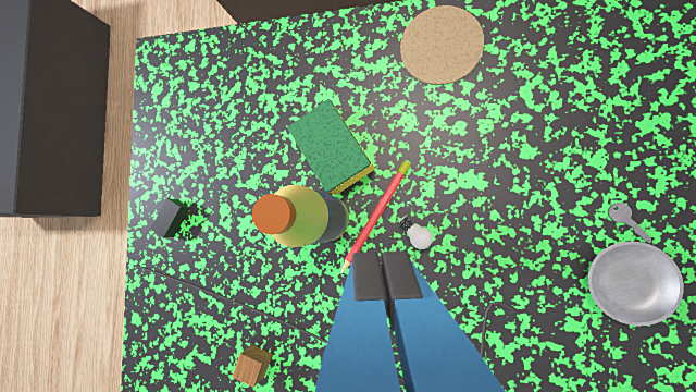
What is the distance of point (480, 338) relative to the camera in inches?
14.18

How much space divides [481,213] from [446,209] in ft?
0.12

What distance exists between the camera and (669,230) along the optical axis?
1.094 feet

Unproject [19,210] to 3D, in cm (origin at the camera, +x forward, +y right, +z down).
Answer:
(98.8, -95.3, 4.3)

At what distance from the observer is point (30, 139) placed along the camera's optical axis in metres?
1.02

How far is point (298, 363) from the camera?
1.303 ft

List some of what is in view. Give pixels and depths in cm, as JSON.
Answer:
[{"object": "bulb", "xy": [417, 233], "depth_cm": 36.1}, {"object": "bottle", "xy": [300, 216], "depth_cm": 27.0}, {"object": "sponge", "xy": [331, 148], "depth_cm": 37.0}, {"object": "block", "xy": [251, 366], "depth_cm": 37.9}, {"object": "bowl", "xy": [635, 283], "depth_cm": 33.2}, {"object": "pencil", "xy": [376, 212], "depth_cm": 38.4}]

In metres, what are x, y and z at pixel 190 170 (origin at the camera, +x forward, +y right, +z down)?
(0.447, -0.206, -0.033)

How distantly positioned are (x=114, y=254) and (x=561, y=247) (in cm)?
137.6

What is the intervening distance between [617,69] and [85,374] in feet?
5.45

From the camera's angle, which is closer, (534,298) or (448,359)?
(448,359)

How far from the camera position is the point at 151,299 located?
17.44 inches

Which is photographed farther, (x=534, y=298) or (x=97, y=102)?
(x=97, y=102)

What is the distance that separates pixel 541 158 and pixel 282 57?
1.073 feet

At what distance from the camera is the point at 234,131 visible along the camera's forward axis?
43.9cm

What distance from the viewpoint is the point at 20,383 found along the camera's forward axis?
4.130 ft

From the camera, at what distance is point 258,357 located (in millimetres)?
387

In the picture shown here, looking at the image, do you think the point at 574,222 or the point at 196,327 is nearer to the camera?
the point at 574,222
